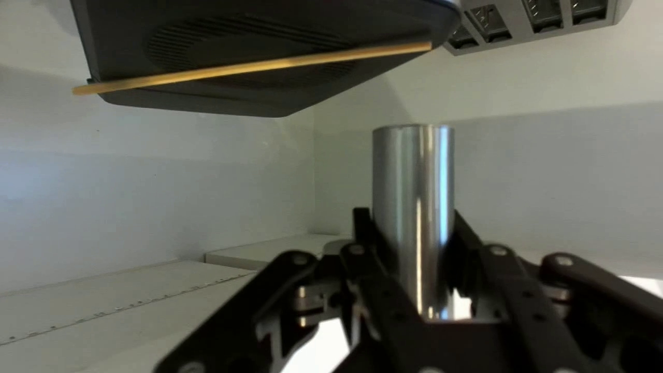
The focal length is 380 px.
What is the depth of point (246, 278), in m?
0.477
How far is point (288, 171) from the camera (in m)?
0.788
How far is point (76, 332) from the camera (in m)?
0.303
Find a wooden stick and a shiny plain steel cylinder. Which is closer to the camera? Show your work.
Wooden stick: pixel (248, 68), depth ≈ 21.4 cm
Shiny plain steel cylinder: pixel (413, 171), depth ≈ 13.0 cm
Depths: 13.0 < 21.4
Closer: shiny plain steel cylinder
